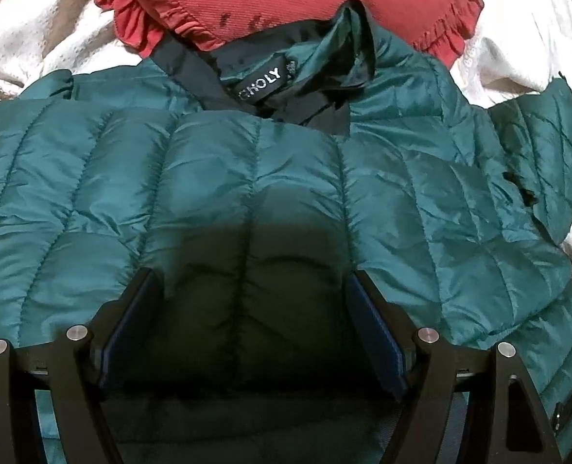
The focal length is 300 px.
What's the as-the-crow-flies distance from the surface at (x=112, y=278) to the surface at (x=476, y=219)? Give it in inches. roughly 8.5 inches
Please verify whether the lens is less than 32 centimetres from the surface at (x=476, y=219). yes
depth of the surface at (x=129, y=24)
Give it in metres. roughly 0.190 metres
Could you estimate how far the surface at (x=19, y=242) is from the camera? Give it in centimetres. roughly 10.5 centimetres
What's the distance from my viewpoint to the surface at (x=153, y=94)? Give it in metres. roughly 0.189 metres
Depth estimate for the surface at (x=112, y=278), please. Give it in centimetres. roughly 11.5 centimetres
